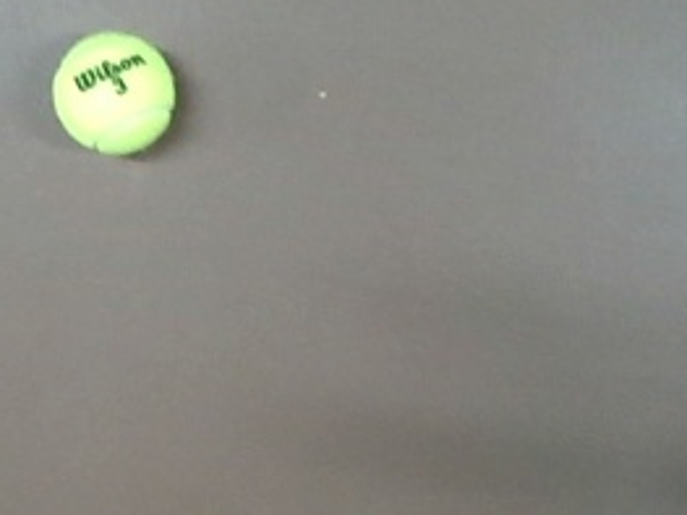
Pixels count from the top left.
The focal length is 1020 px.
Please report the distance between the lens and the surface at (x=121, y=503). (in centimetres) about 63.5 centimetres
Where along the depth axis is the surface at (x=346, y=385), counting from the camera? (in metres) about 0.641 metres
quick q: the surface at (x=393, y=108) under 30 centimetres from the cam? no
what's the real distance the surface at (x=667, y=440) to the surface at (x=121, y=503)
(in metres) about 0.349 metres
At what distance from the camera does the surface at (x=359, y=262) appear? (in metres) about 0.632 metres
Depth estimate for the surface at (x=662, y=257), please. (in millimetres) about 652 millimetres
